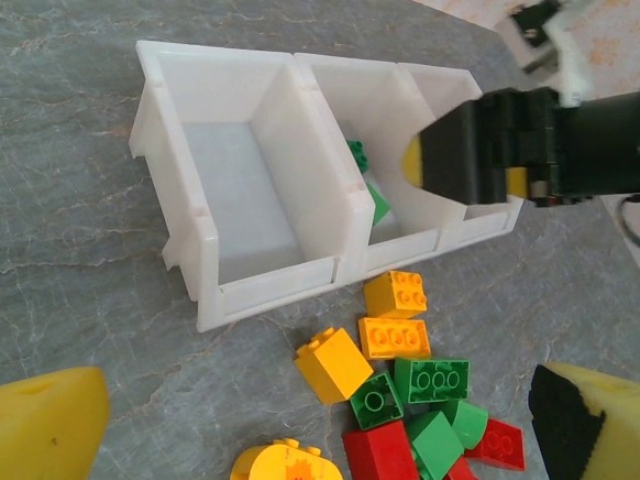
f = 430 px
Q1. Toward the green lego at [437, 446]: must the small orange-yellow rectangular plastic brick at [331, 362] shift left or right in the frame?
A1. Right.

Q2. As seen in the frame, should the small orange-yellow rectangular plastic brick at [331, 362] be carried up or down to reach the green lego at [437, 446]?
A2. Down.

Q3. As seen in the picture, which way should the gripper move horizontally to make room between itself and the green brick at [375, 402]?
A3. Left.

